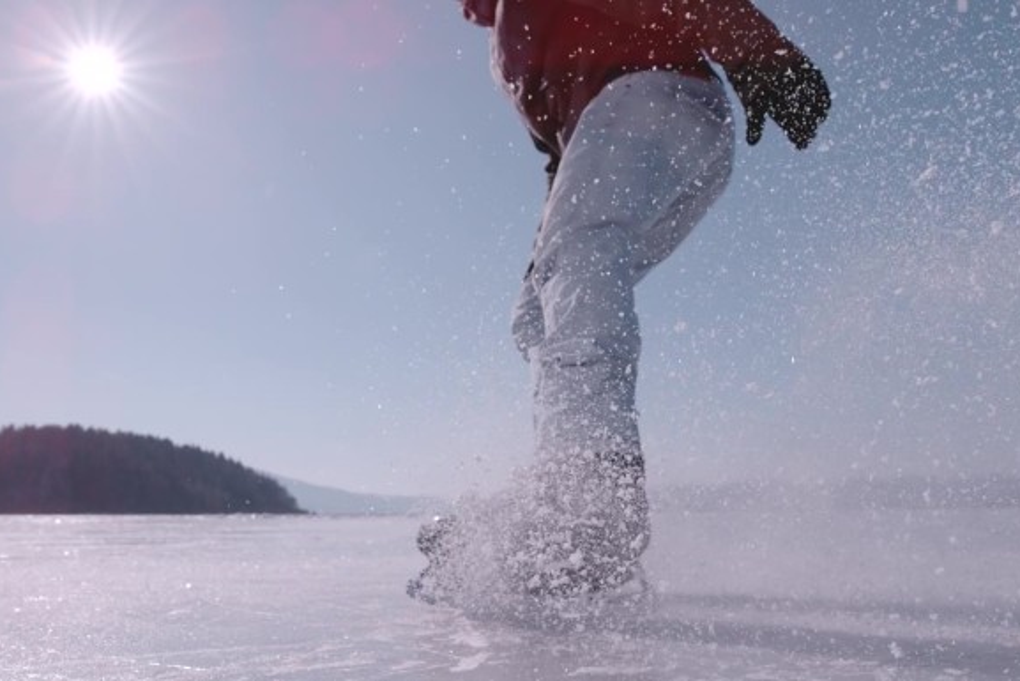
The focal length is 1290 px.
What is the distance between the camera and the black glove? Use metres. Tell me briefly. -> It's roughly 2.10 m from the lens.
